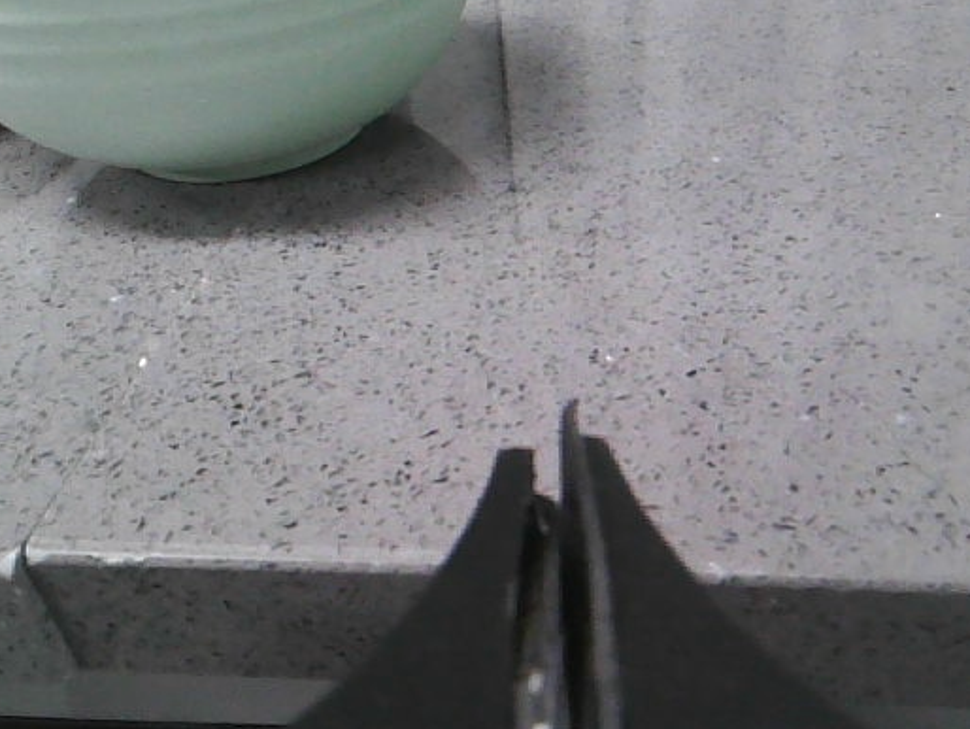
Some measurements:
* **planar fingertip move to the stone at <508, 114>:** left by 1.6 cm and up by 0.1 cm
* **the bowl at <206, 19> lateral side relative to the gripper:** left
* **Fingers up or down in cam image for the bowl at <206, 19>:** up
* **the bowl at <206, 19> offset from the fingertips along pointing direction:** 13.9 cm
